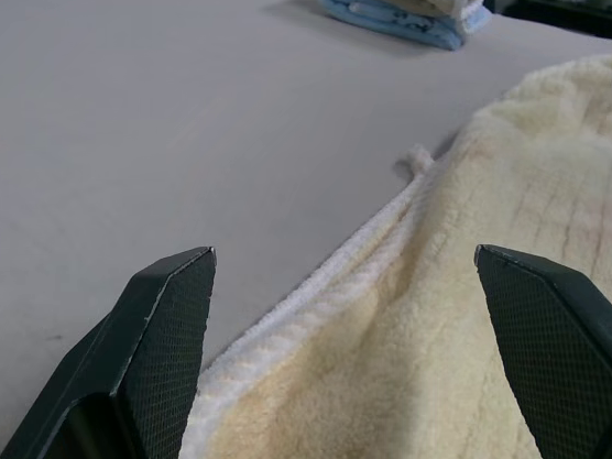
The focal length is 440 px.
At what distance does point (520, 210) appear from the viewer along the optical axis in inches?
8.41

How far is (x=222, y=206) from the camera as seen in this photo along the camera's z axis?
20.2cm

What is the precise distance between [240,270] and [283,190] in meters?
0.06

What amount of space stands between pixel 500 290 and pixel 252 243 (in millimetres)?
109

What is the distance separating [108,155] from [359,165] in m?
0.13

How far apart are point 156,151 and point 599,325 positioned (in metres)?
0.21

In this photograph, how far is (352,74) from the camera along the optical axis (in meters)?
0.36

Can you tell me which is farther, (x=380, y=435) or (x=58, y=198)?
(x=58, y=198)

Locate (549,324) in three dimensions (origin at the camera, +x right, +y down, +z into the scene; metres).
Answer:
(0.042, 0.016, 0.075)

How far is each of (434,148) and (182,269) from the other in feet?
0.70

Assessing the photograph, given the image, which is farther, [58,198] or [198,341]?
[58,198]

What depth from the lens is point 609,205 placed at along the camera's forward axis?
238 millimetres

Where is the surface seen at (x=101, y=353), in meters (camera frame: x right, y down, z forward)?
(-0.029, 0.018, 0.063)

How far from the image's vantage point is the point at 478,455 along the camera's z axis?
0.11 meters

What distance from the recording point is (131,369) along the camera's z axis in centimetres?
6.1

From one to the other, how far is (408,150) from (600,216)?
0.352 ft

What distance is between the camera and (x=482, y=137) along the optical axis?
9.93 inches

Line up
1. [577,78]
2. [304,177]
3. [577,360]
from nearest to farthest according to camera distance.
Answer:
[577,360] → [304,177] → [577,78]

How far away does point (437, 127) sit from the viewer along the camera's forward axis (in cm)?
29.1

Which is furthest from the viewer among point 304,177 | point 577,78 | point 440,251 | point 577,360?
point 577,78

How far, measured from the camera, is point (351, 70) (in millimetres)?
372

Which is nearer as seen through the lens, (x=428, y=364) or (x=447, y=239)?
(x=428, y=364)

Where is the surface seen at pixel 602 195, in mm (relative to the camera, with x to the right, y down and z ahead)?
(168, -19, 244)
